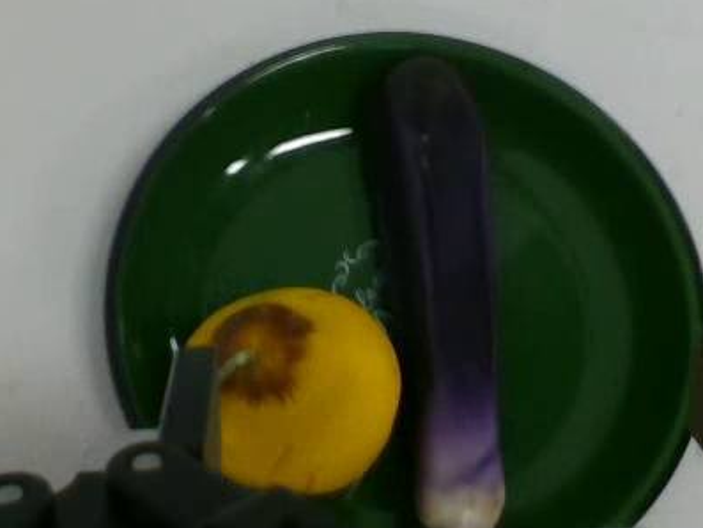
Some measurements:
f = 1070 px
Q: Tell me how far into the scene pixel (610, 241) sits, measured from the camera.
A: Its depth is about 16.4 inches.
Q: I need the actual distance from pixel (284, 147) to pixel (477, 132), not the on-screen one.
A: Best guess: 3.0 inches.
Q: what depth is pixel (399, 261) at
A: It's about 15.1 inches away.
